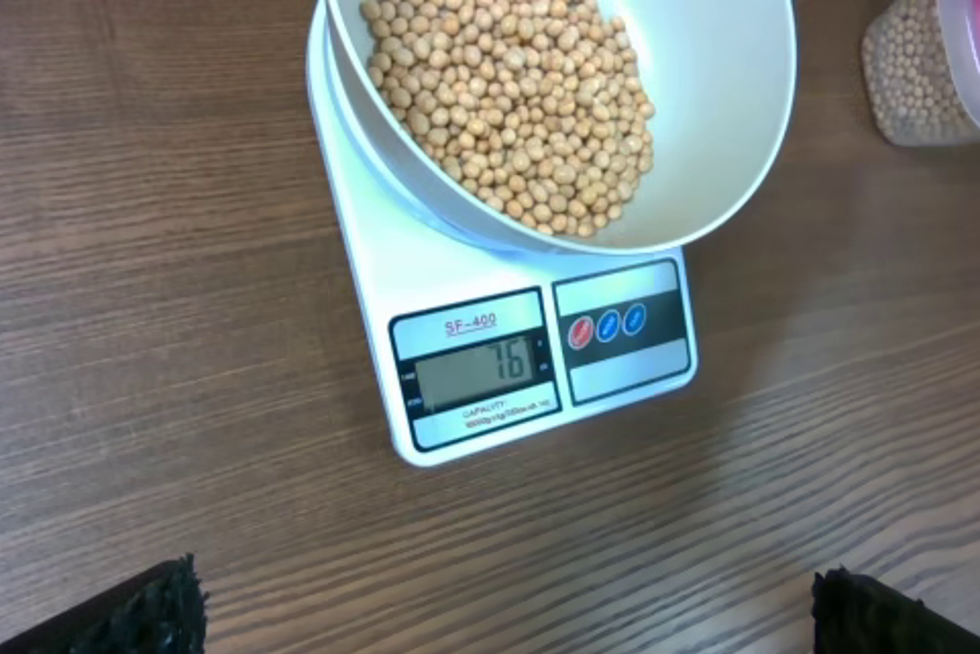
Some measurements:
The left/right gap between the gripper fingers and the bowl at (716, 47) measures 7.5 centimetres to the right.
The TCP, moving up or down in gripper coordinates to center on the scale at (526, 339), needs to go 4.0 centimetres down.
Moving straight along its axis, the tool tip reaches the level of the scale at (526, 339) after 18.5 centimetres.
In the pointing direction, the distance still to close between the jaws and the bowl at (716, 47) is 21.8 centimetres.
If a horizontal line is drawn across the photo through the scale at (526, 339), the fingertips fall below it.
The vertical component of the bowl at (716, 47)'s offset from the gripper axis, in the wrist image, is 7.1 centimetres up.
